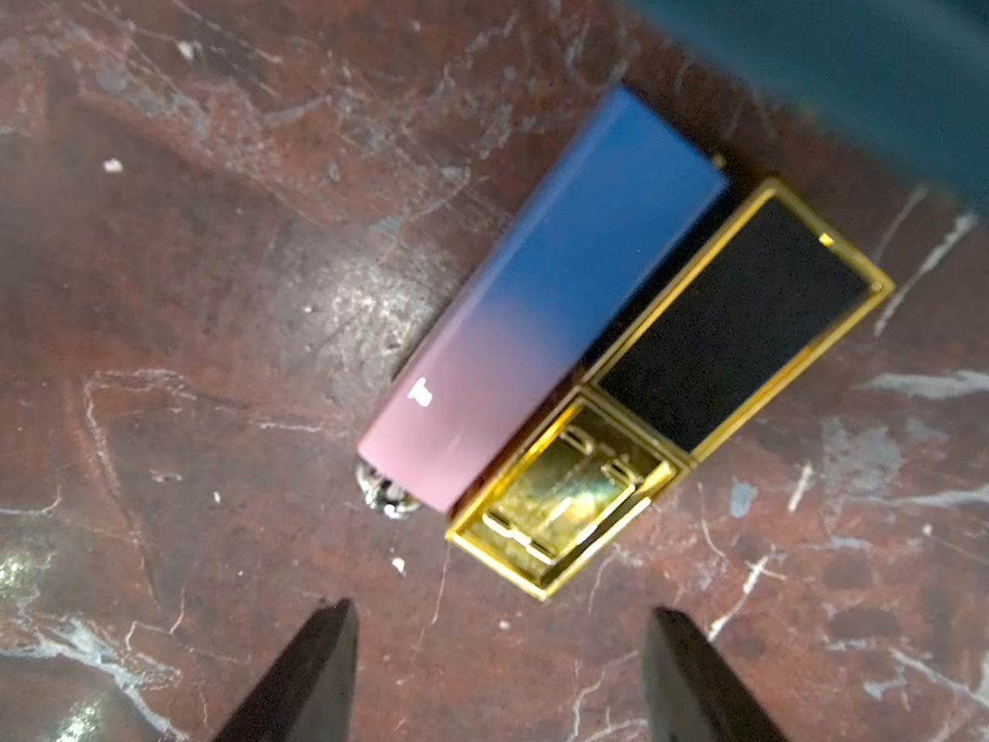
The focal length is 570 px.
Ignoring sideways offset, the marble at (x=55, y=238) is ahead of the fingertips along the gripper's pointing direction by 0.041 meters.
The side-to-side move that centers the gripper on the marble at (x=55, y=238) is 0.086 meters left.
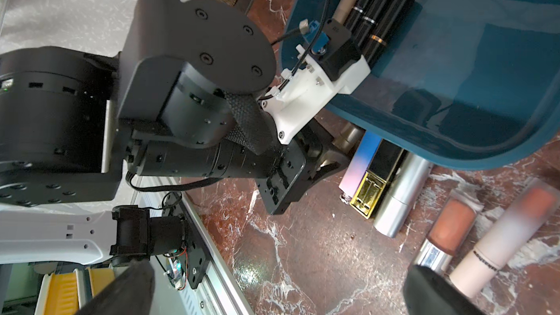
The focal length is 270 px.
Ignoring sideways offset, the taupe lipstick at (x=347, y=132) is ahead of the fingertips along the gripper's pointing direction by 0.192 meters.
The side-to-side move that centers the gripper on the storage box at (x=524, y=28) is 0.189 meters right.
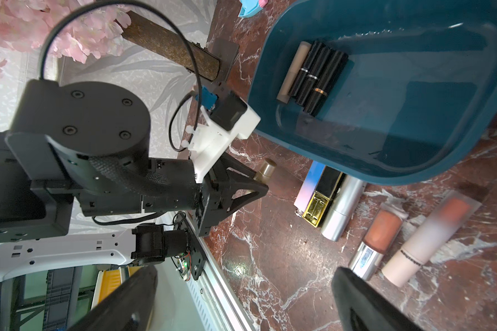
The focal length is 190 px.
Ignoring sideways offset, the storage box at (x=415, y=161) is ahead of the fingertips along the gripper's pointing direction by 0.104 meters.
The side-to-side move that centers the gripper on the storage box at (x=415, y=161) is 0.166 meters right.
